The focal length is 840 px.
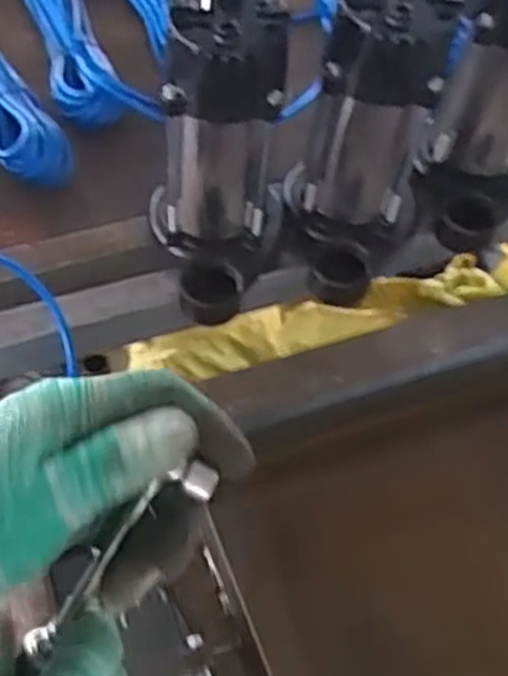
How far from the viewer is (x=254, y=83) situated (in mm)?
591

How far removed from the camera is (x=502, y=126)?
0.771 m

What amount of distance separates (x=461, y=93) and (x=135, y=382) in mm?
524

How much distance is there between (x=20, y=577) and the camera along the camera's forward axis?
0.300 metres

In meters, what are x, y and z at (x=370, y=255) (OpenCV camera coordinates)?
(0.098, -0.071, 0.738)

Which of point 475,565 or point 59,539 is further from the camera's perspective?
point 475,565

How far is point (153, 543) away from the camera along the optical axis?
336 mm

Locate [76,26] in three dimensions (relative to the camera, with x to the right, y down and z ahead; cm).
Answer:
(-18.1, -31.5, 83.8)

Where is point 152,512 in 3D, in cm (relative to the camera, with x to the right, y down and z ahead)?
(-4.2, 7.1, 33.8)

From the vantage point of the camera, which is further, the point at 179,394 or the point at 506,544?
the point at 506,544

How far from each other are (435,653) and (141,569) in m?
0.534

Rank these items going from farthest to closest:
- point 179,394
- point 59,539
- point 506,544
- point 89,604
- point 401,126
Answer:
1. point 506,544
2. point 401,126
3. point 89,604
4. point 179,394
5. point 59,539

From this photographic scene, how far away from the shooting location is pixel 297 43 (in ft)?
2.726

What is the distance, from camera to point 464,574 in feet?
2.606

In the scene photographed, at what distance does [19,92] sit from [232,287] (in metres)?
0.300

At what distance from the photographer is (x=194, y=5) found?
0.589m

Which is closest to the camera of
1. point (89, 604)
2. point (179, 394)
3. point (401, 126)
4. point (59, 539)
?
point (59, 539)

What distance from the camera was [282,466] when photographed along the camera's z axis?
2.678ft

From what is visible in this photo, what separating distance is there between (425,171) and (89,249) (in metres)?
0.318

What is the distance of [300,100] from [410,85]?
9.01 inches

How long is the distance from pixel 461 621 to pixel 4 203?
577mm

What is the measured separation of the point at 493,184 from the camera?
2.598 ft

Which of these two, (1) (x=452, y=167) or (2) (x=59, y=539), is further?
(1) (x=452, y=167)
